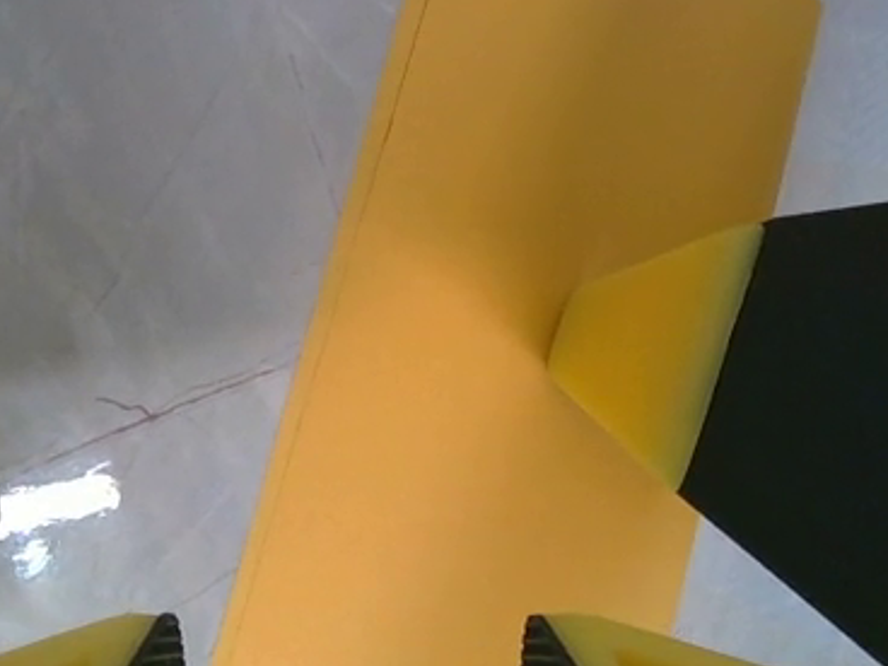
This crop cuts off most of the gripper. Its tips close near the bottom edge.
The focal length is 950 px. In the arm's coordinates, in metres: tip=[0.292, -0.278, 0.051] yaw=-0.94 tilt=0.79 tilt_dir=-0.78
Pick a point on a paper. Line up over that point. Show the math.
Paper: at (548, 203)
Going straight down, the gripper lands at: (158, 531)
Error right in the picture ≈ 0.075 m
Error up in the picture ≈ 0.028 m
Picture right, in the arm's axes = (cos(yaw), sin(yaw)) = (cos(-0.94), sin(-0.94)) = (0.590, -0.808)
Picture up, in the arm's axes = (-sin(yaw), cos(yaw)) = (0.808, 0.590)
Move = error right × picture right + error up × picture up = 0.075 × (0.590, -0.808) + 0.028 × (0.808, 0.590) = (0.067, -0.044) m
Target = tip + move = (0.292, -0.278) + (0.067, -0.044) = (0.359, -0.322) m
Length of the move = √(0.067² + (-0.044)²) = 0.080 m
Lined up already (within 0.02 m)? 0.080 ≥ 0.02, so no
